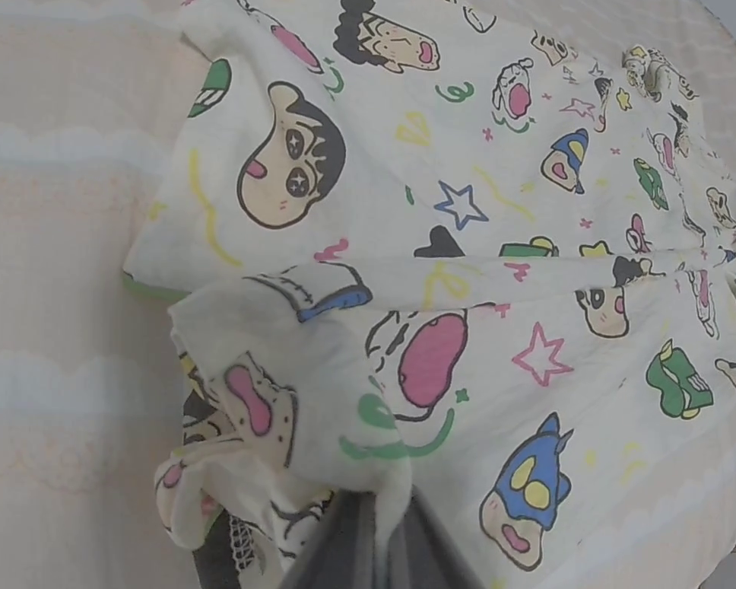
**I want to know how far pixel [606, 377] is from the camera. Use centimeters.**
Looks like 14.3 cm.

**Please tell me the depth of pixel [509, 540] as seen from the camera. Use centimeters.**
10.6 cm from the camera.

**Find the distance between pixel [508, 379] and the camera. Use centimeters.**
Somewhere near 12.4 cm.

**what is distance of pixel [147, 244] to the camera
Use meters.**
About 0.108 m.

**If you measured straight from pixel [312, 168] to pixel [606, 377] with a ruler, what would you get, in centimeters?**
roughly 13.9 cm

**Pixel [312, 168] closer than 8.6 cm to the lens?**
no

